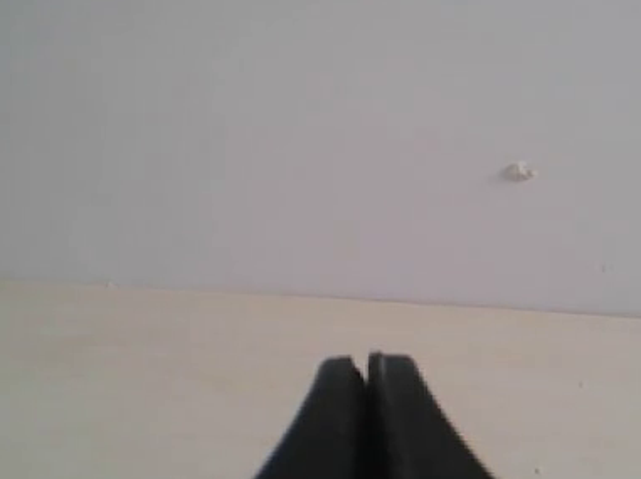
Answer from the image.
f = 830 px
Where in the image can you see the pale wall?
(328,32)
